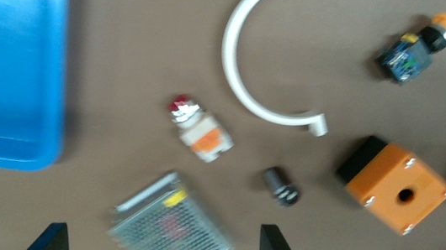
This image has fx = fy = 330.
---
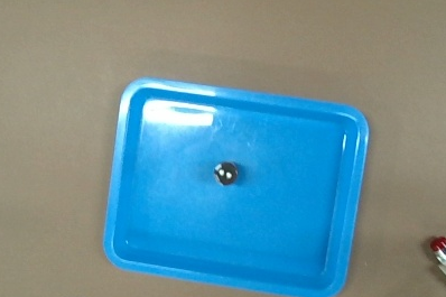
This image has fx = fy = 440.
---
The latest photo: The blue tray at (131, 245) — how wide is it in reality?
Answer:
My estimate is 33.7 centimetres.
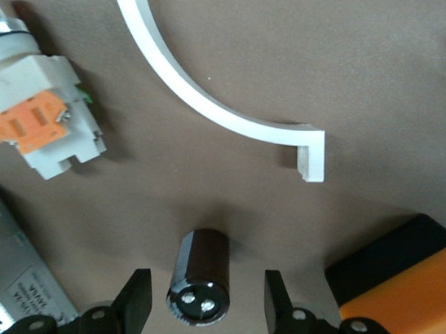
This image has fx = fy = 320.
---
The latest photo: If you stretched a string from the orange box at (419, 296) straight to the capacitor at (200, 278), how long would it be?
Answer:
Around 10.4 centimetres, point to point.
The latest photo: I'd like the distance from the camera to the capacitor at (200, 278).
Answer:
It's roughly 14.5 centimetres from the lens.
